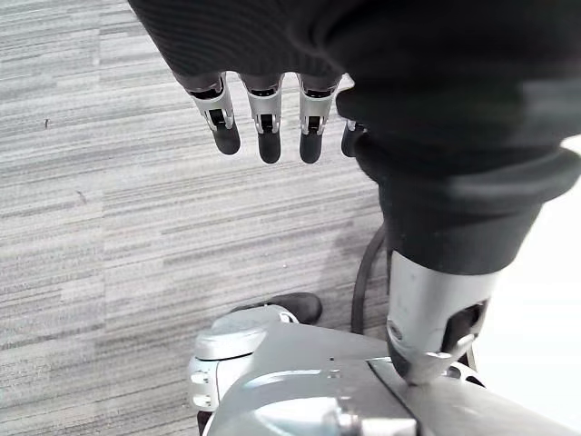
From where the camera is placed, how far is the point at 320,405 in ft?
0.347

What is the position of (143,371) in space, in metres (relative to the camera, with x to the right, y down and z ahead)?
(-0.261, 0.246, 0.465)

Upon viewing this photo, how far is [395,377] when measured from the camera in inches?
4.69

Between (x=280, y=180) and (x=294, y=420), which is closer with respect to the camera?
(x=294, y=420)

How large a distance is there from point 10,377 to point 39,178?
1.204ft

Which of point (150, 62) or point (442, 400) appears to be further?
point (150, 62)

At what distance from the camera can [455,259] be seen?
0.064 m

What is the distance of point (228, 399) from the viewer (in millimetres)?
130

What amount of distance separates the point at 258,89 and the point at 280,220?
1.403 feet

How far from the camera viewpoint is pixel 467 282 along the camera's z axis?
6.7cm

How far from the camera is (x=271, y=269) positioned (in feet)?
1.721

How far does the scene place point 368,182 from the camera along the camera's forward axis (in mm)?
597

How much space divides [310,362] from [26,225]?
2.132ft

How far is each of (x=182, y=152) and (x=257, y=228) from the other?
9.32 inches

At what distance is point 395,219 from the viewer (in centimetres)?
6.7

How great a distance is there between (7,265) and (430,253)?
71.6 cm

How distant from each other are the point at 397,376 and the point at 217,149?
575mm

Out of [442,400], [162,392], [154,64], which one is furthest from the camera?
[154,64]

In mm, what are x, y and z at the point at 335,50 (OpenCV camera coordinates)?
(8, -35, 55)

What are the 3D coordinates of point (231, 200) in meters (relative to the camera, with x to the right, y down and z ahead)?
(-0.138, -0.054, 0.563)

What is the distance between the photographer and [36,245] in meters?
0.513

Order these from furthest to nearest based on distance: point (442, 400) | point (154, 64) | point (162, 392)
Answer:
point (154, 64), point (162, 392), point (442, 400)
